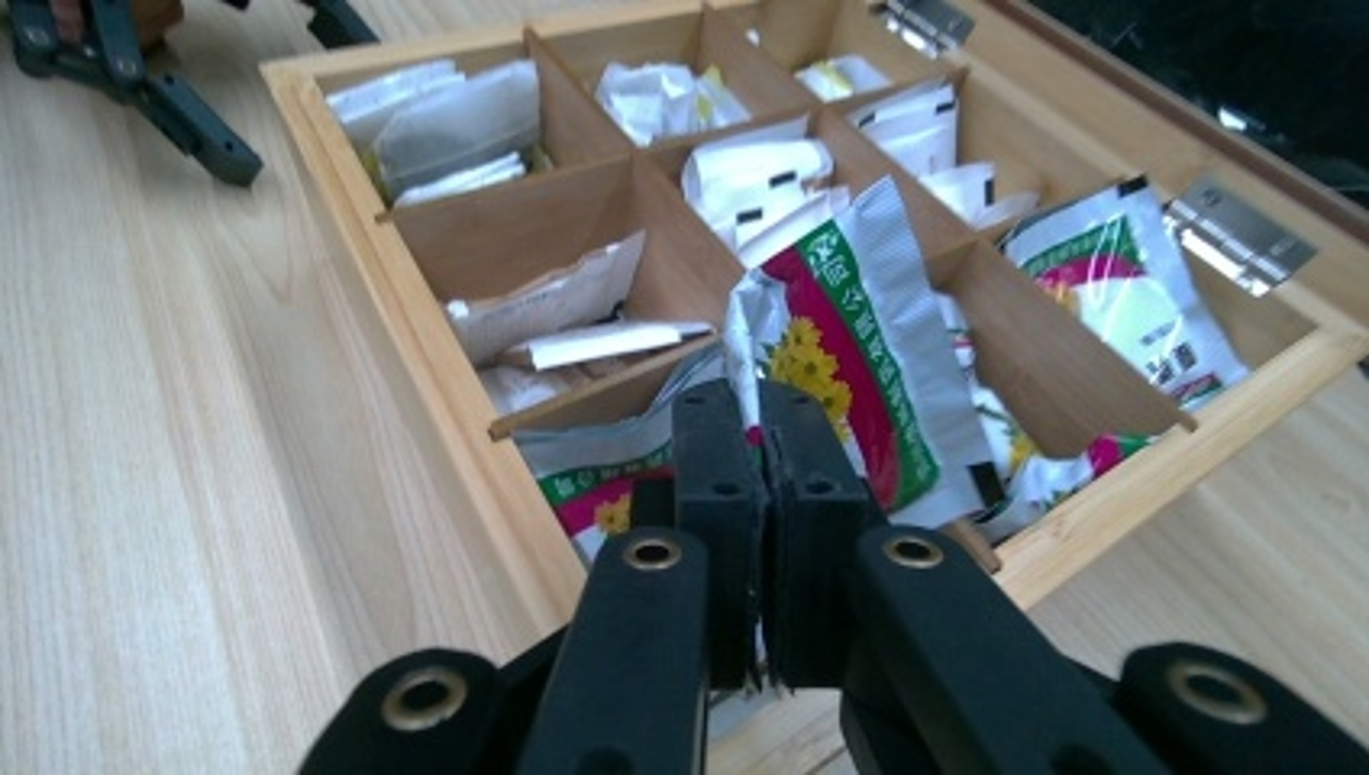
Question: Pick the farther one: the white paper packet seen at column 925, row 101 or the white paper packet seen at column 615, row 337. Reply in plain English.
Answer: The more distant is the white paper packet seen at column 925, row 101.

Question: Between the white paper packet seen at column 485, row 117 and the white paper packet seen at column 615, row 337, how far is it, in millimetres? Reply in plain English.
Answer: Around 95 mm.

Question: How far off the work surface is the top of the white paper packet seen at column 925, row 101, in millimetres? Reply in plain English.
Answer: It reaches 72 mm.

